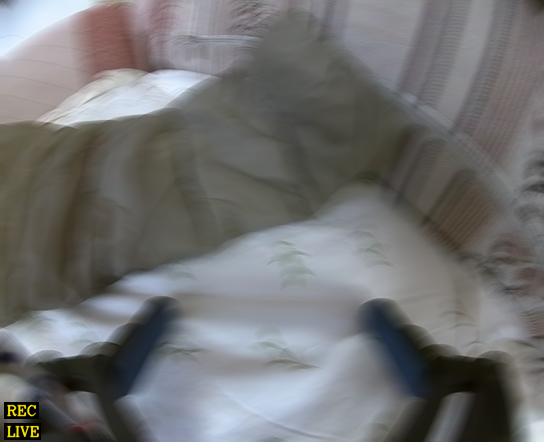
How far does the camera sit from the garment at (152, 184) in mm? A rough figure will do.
119
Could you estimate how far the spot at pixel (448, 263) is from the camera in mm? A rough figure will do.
122
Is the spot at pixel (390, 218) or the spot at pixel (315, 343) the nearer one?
spot at pixel (315, 343)
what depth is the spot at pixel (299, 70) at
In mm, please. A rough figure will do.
113
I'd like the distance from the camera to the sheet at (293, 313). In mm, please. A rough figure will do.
114
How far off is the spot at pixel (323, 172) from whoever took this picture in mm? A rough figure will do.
125
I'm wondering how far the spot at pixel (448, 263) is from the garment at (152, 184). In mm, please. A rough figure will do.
193
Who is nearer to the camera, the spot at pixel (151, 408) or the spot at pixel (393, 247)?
spot at pixel (151, 408)
